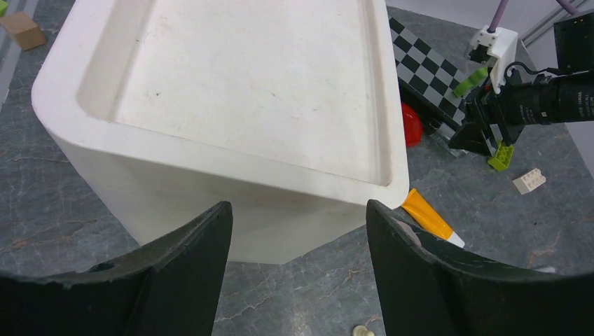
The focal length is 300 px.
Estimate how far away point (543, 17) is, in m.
0.827
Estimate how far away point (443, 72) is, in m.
0.612
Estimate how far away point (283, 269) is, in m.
0.392
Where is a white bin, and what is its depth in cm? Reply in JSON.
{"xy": [213, 101], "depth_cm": 18.4}
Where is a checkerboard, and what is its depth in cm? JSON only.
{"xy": [429, 76], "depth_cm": 59.4}
